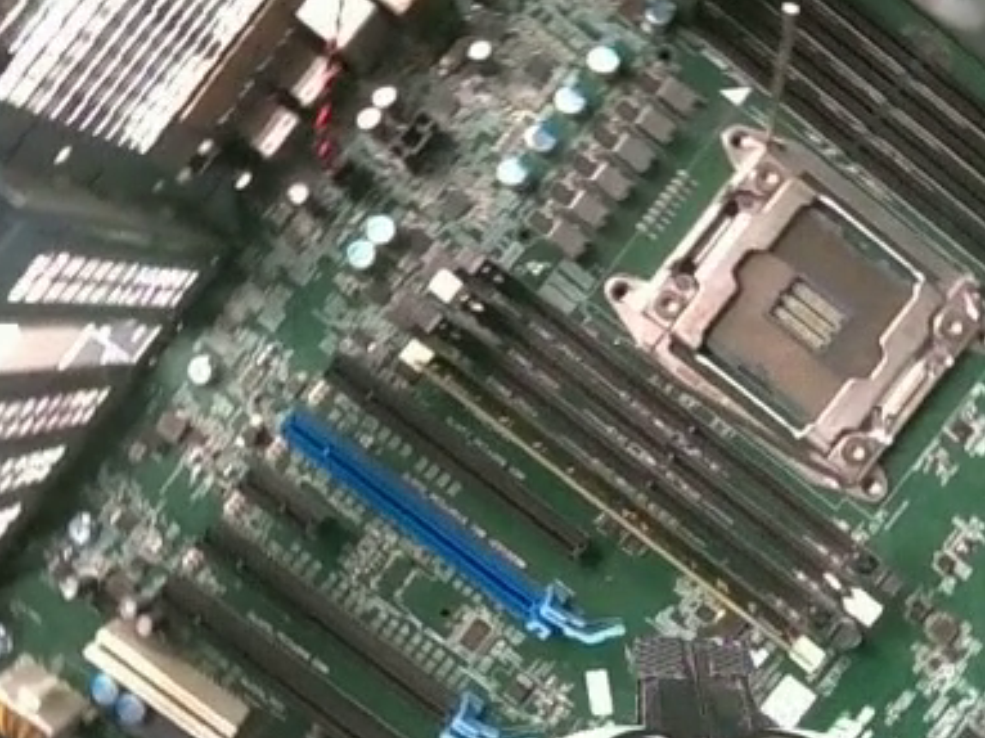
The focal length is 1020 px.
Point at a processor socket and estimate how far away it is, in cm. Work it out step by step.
Location: (798, 307)
Edge pixels: (691, 230), (926, 395)
Span in the image = sqrt((926 - 691)**2 + (395 - 230)**2) = 287 px
Actual span ~ 8.4 cm
Distance = focal length * actual span / span in the image = 1020 * 8.4 / 287 = 29.9 cm
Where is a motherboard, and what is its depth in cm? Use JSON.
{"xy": [667, 299], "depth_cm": 29.5}
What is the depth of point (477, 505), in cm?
29.8
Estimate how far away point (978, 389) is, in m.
0.303
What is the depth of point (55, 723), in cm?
27.7
